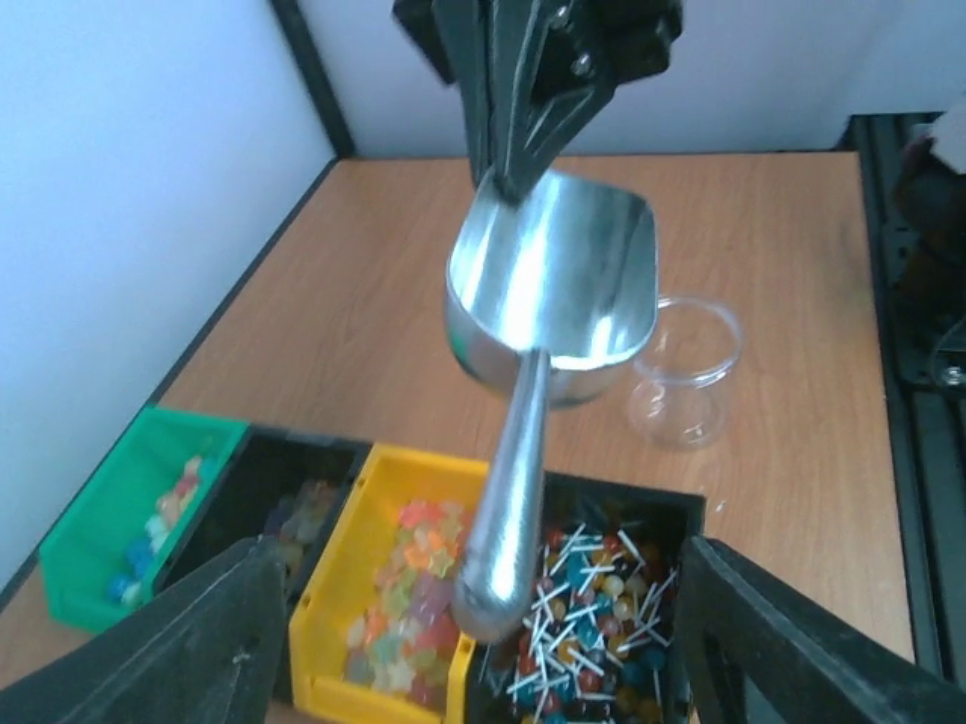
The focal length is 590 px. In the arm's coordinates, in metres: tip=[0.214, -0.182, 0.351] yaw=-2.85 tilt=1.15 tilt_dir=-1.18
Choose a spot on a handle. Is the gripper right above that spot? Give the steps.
Handle: pixel (494, 584)
Where the gripper would land: (481, 577)
Gap right in the image ≈ 0.003 m
Gap up in the image ≈ -0.004 m
Image right, in the arm's axes = (cos(yaw), sin(yaw)) = (cos(-2.85), sin(-2.85)) = (-0.958, -0.287)
Image up, in the arm's axes = (-sin(yaw), cos(yaw)) = (0.287, -0.958)
Move = gap right * image right + gap up * image up = 0.003 * (-0.958, -0.287) + (-0.004) * (0.287, -0.958) = (-0.004, 0.003) m
Goal = tip + move = (0.214, -0.182) + (-0.004, 0.003) = (0.210, -0.179) m
Distance to move = sqrt((-0.004)^2 + 0.003^2) = 0.005 m
Lined up (within 0.02 m)? 0.005 < 0.02, so yes
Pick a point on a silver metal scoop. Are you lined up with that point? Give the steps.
Silver metal scoop: pixel (551, 275)
Where the gripper would land: (481, 577)
Gap right in the image ≈ 0.014 m
Gap up in the image ≈ 0.114 m
Image right, in the arm's axes = (cos(yaw), sin(yaw)) = (cos(-2.85), sin(-2.85)) = (-0.958, -0.287)
Image up, in the arm's axes = (-sin(yaw), cos(yaw)) = (0.287, -0.958)
Move = gap right * image right + gap up * image up = 0.014 * (-0.958, -0.287) + 0.114 * (0.287, -0.958) = (0.019, -0.113) m
Goal = tip + move = (0.214, -0.182) + (0.019, -0.113) = (0.233, -0.295) m
Distance to move = sqrt(0.019^2 + (-0.113)^2) = 0.115 m
Lined up (within 0.02 m)? 0.115 >= 0.02, so no
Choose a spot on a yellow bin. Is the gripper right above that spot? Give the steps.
Yellow bin: pixel (397, 475)
Where the gripper would land: (481, 577)
Gap right in the image ≈ -0.131 m
Gap up in the image ≈ 0.197 m
Image right, in the arm's axes = (cos(yaw), sin(yaw)) = (cos(-2.85), sin(-2.85)) = (-0.958, -0.287)
Image up, in the arm's axes = (-sin(yaw), cos(yaw)) = (0.287, -0.958)
Move = gap right * image right + gap up * image up = -0.131 * (-0.958, -0.287) + 0.197 * (0.287, -0.958) = (0.182, -0.151) m
Goal = tip + move = (0.214, -0.182) + (0.182, -0.151) = (0.396, -0.333) m
Distance to move = sqrt(0.182^2 + (-0.151)^2) = 0.236 m
Lined up (within 0.02 m)? 0.236 >= 0.02, so no
